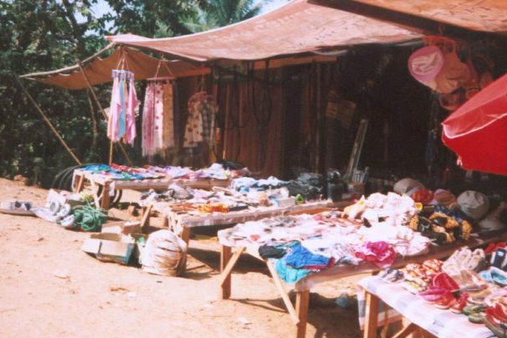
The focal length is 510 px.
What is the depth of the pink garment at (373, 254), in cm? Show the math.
Edges: (357, 246), (395, 260)
Real size: about 33.5 cm
Apparent size = sqrt((395 - 357)^2 + (260 - 246)^2) = 40 px
Distance from the camera = focal length * real size / apparent size = 510 * 33.5 / 40 = 427.1 cm
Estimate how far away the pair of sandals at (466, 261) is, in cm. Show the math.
Edges: (442, 265), (485, 256)
Real size: about 32.3 cm
Apparent size = sqrt((485 - 442)^2 + (265 - 256)^2) = 44 px
Distance from the camera = focal length * real size / apparent size = 510 * 32.3 / 44 = 374.4 cm
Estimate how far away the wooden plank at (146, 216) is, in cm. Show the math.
Edges: (149, 204), (142, 232)
Real size: about 38.8 cm
Apparent size = sqrt((149 - 142)^2 + (232 - 204)^2) = 29 px
Distance from the camera = focal length * real size / apparent size = 510 * 38.8 / 29 = 682.3 cm
